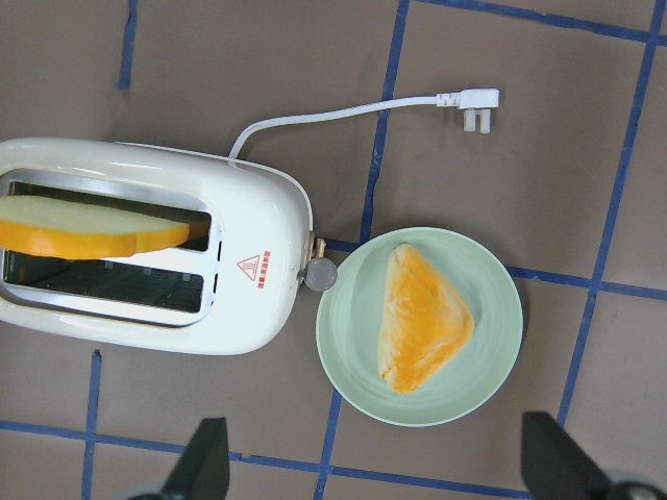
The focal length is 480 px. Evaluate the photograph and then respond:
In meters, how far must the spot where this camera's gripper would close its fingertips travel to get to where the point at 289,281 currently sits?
0.17

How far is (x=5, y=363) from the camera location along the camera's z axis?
1.604ft

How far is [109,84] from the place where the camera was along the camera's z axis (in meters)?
0.45

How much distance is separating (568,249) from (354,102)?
254mm

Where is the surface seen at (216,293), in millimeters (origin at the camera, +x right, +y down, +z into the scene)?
(-78, 28, 319)

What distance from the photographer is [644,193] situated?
1.544ft

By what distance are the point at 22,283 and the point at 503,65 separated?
17.08 inches

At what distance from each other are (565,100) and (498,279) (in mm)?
180

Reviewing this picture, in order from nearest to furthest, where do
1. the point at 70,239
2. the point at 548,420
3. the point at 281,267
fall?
the point at 548,420, the point at 70,239, the point at 281,267

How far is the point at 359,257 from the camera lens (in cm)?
46.2

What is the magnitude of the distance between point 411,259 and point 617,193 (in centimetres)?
21.6

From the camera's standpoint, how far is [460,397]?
48.6 centimetres

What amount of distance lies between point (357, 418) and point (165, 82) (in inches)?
14.94

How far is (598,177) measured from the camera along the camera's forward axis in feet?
1.53

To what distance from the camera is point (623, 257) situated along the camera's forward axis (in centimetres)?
48.0

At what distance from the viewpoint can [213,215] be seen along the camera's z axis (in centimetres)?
31.4

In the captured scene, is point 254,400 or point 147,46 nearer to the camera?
point 147,46

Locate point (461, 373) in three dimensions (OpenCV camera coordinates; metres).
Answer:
(0.126, 0.124, 0.487)

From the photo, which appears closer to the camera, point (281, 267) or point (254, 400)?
point (281, 267)

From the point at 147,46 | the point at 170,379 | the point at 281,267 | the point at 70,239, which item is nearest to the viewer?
the point at 70,239

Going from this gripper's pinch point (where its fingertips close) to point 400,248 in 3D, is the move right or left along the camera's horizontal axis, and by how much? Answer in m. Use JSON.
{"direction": "right", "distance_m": 0.049}

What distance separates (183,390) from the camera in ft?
1.62

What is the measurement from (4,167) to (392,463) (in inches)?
17.21

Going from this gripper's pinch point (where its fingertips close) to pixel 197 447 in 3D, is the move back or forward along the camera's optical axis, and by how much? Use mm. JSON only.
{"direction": "back", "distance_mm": 36}

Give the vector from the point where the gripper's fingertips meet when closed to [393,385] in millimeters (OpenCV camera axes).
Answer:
(44, 73, 306)

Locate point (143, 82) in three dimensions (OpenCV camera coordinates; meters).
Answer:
(-0.178, -0.155, 0.449)

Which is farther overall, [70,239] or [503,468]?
[503,468]
